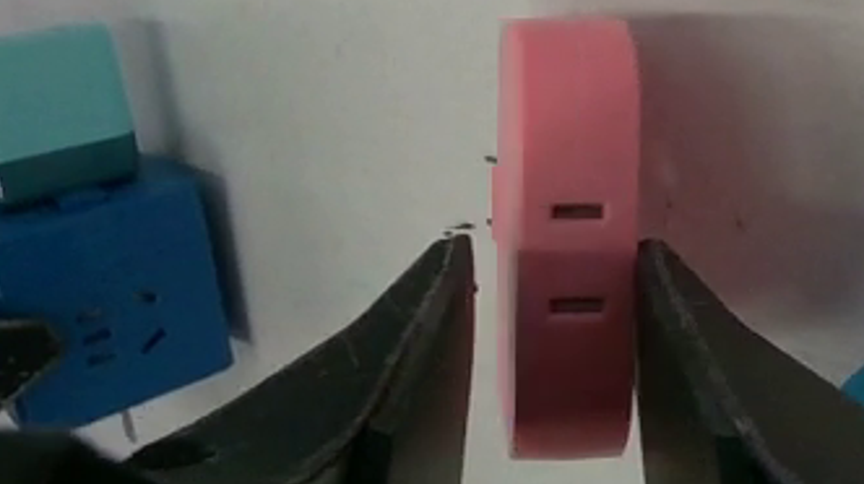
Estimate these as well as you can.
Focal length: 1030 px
[request] To centre the pink plug in the frame, would a left or right pan of the camera help?
A. left B. right
[reply] B
[request] Within the frame, could more equal-width items be lined up side by side to the left of the pink plug than to its right?
A. yes B. no
[reply] A
